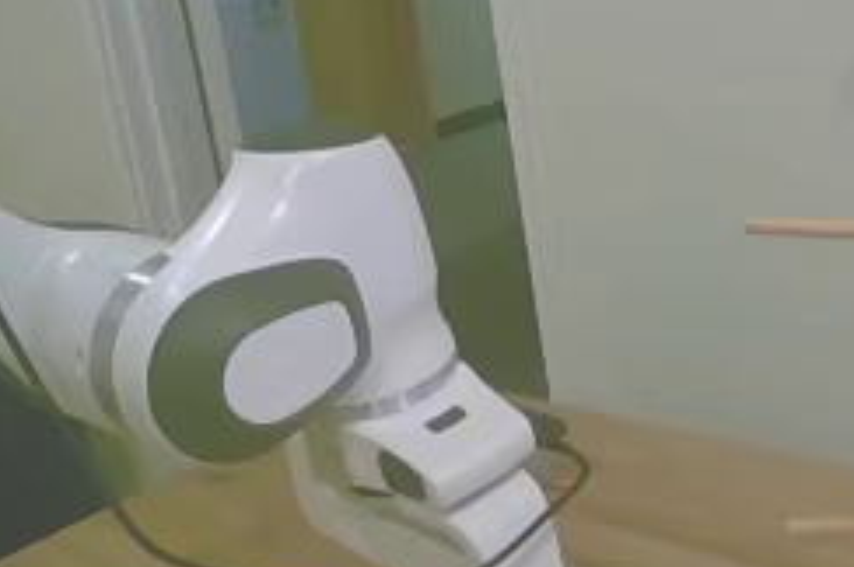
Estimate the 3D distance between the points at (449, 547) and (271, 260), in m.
0.18
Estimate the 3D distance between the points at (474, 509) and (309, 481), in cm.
16.5
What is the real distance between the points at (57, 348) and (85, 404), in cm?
2.9
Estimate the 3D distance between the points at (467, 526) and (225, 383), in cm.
14.2
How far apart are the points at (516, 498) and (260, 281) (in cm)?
16.8
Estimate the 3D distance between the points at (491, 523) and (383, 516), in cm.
9.8
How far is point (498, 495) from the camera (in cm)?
67.2
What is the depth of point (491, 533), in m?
0.66
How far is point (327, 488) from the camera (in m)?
0.78
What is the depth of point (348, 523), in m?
0.77
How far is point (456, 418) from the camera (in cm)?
68.1
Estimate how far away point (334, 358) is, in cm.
62.4
